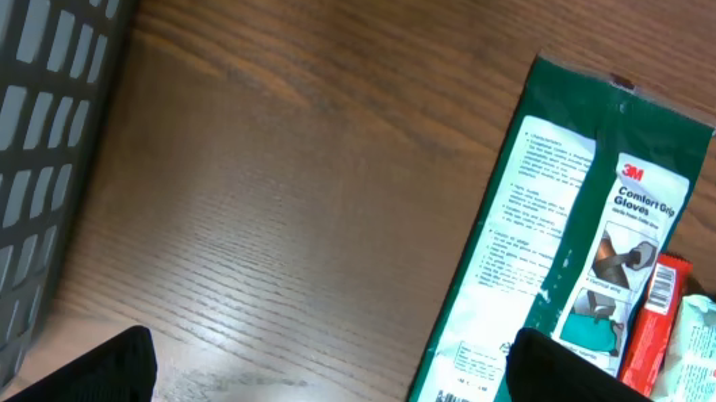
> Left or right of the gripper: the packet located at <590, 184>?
right
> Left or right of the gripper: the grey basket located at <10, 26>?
left
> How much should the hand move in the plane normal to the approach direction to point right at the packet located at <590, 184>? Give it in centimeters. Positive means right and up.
[17.4, -4.8]
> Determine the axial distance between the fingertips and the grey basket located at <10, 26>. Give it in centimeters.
9.3
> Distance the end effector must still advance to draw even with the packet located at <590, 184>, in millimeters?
194
